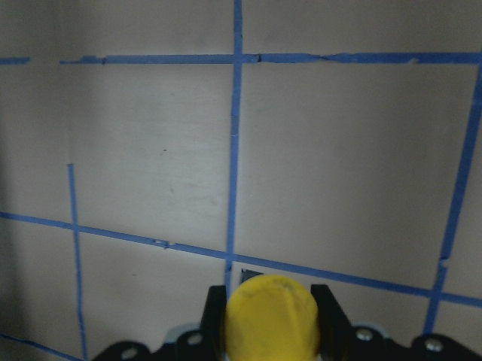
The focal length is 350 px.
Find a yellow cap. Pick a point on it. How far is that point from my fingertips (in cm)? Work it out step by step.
Where the fingertips would meet: at (268, 306), depth ≈ 16.0 cm
Yellow cap: at (272, 311), depth ≈ 13.1 cm
Forward = object depth - fingertip depth = 13.1 - 16.0 = -2.9 cm
Right of the fingertips ≈ -0.1 cm
Down from the fingertips ≈ -0.8 cm
Total distance = √(forward² + right² + down²) = √((-2.9)² + (-0.1)² + (-0.8)²) = 3.0 cm
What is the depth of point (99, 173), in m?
0.487
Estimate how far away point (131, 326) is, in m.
0.536
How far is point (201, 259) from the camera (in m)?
0.466
